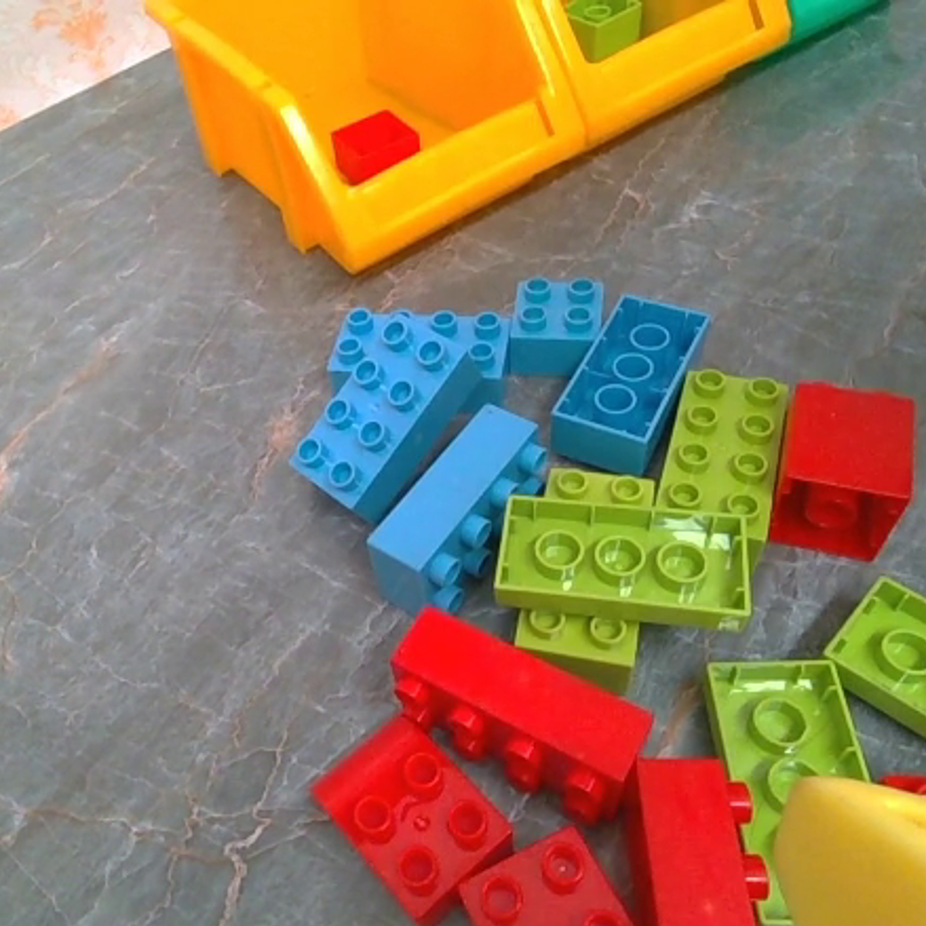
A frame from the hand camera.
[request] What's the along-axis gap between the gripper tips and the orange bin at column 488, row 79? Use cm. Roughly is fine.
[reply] 35
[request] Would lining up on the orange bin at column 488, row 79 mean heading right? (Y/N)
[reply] Y
